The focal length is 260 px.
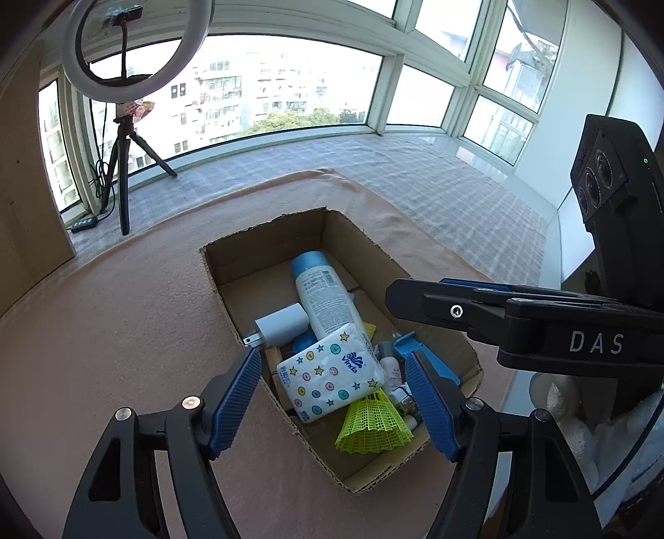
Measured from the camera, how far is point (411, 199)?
510 mm

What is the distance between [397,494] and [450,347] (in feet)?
0.51

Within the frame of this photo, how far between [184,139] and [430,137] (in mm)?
1055

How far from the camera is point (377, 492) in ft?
0.55

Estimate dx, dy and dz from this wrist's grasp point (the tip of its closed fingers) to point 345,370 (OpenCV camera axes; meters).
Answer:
(0.009, 0.029, 0.047)

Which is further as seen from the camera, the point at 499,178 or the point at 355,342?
the point at 499,178

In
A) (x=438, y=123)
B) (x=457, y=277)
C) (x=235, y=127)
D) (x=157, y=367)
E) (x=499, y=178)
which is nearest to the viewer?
(x=157, y=367)

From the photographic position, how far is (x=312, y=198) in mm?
433

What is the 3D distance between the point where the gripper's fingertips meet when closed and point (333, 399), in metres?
0.07

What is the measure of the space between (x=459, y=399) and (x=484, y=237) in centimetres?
51.3

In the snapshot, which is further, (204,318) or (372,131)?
(372,131)

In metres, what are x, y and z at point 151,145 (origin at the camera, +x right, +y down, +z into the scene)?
(-0.398, -0.300, 0.393)

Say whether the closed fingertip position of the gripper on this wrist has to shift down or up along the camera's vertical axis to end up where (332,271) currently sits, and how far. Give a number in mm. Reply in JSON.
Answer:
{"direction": "up", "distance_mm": 46}

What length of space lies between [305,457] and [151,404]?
0.15 metres

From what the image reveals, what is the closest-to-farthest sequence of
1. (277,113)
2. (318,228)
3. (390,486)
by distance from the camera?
(390,486) → (318,228) → (277,113)

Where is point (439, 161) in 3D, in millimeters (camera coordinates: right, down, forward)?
(371, -425, 766)

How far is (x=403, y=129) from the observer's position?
930mm

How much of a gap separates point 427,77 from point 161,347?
51.59 inches

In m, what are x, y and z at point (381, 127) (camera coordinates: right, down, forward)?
(0.177, -0.569, 0.801)

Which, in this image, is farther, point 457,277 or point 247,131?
point 247,131

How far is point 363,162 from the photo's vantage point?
0.60m

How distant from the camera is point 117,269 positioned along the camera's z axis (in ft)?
0.87

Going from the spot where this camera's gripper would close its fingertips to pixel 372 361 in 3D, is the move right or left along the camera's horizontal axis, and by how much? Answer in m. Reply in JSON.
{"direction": "right", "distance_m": 0.029}

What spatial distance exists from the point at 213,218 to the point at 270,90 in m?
0.42

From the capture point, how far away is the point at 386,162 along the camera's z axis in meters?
0.63

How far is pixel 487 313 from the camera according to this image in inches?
2.92

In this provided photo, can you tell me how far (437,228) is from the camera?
45.2cm
